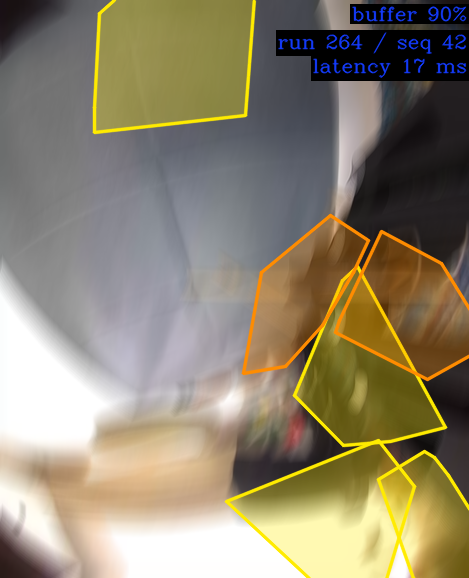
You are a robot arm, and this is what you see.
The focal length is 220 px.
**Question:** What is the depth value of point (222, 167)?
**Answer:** It's roughly 26.9 centimeters from the lens.

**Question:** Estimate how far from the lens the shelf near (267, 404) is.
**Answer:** About 83.4 centimeters.

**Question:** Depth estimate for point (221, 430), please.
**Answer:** It's about 100.9 centimeters away.

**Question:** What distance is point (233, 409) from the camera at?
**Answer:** 85.6 centimeters, roughly.

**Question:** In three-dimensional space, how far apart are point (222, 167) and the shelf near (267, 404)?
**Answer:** roughly 86.5 centimeters

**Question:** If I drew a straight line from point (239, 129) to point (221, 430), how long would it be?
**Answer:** About 123.6 centimeters.

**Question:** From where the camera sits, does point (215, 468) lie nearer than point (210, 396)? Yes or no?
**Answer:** No

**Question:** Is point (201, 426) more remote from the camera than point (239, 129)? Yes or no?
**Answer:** Yes

